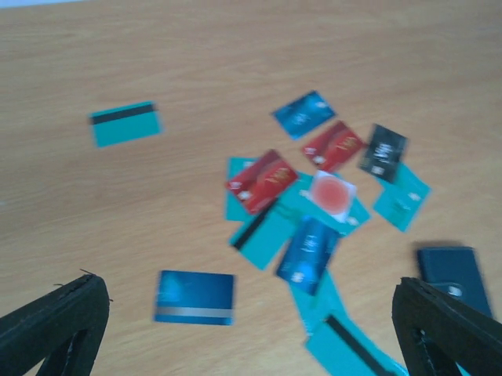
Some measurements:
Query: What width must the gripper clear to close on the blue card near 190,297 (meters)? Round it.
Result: approximately 0.05m
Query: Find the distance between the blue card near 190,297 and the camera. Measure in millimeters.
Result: approximately 336mm
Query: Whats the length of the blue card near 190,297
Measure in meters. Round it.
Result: approximately 0.08m
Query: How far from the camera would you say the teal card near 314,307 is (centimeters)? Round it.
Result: approximately 35cm
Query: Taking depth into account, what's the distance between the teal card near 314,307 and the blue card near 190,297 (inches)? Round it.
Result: approximately 6in
